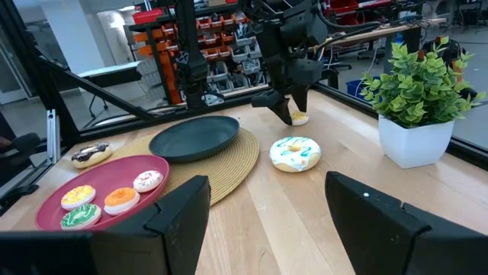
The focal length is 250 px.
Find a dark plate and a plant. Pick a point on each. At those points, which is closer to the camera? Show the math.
Dark plate: pixel (194, 140), depth: about 55.8 cm
Plant: pixel (414, 96), depth: about 30.8 cm
Compare the depths: 30.8 < 55.8
Closer: plant
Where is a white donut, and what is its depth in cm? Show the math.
Position in the image: (295, 150)
Edge pixels: (270, 154), (320, 154)
Span in the image = 320 - 270 = 50 px
True span: about 7.9 cm
Distance from the camera = focal length * true span / span in the image = 250 * 7.9 / 50 = 39.5 cm
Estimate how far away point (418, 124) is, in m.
0.324
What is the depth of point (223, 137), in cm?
54.1
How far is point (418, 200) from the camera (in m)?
0.297
